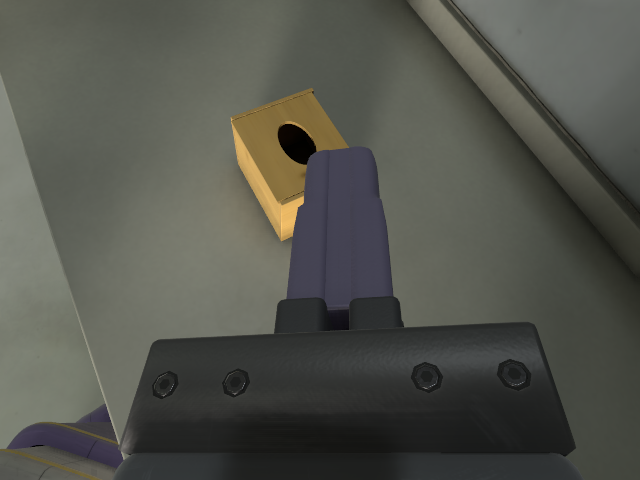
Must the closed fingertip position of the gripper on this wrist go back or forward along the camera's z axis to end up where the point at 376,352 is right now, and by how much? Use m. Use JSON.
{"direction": "back", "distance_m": 0.060}

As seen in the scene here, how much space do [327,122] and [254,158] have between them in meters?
0.092

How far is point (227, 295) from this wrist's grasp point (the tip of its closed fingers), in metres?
0.349

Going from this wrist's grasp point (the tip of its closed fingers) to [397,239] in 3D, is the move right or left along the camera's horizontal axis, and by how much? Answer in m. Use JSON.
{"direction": "right", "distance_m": 0.087}

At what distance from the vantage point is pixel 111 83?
0.548 m

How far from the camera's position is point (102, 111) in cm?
52.9

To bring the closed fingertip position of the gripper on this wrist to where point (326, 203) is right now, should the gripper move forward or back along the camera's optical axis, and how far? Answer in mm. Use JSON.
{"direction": "back", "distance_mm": 21}

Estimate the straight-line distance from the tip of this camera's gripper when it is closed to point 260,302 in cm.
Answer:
34.1

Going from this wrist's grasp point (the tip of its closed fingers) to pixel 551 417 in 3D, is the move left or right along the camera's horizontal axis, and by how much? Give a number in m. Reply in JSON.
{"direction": "right", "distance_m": 0.025}

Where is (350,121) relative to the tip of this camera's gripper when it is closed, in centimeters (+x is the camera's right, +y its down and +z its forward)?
(3.5, -14.1, 43.2)

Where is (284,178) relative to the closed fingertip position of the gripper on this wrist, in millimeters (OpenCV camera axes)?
(-43, -40, 283)

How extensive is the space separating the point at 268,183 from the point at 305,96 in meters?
0.121

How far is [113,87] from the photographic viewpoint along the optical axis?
1.792ft

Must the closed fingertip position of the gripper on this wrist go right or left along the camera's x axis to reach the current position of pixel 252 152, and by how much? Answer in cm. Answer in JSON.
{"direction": "left", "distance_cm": 7.7}

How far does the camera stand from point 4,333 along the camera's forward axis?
118.5cm

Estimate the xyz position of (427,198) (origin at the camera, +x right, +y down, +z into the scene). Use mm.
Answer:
(138, -53, 523)

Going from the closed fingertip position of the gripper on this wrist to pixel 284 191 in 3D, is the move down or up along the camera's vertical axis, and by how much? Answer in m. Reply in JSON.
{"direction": "up", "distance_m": 0.026}

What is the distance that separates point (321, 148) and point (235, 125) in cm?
9.5

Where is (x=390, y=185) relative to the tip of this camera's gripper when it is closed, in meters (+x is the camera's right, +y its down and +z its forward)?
(0.084, -0.048, 0.397)

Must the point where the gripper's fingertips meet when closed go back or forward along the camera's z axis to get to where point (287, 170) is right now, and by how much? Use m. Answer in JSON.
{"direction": "forward", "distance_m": 0.287}
